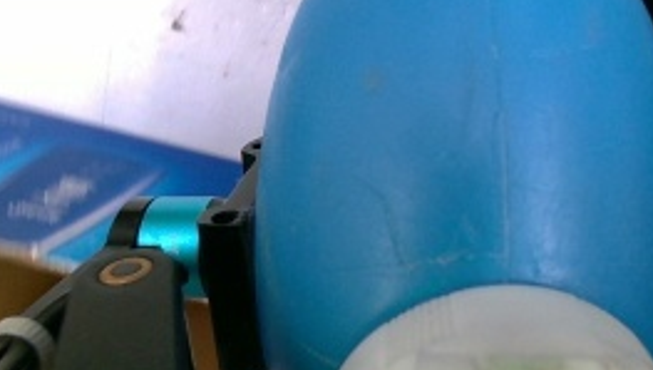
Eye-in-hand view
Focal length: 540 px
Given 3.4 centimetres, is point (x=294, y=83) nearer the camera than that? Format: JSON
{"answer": false}

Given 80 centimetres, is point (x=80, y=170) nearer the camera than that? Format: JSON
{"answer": true}

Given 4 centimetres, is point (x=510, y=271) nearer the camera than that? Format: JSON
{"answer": false}

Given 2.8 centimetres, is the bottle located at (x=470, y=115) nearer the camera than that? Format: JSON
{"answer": false}

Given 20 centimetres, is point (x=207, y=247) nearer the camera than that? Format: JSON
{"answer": true}

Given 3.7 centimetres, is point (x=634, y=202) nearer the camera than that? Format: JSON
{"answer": false}

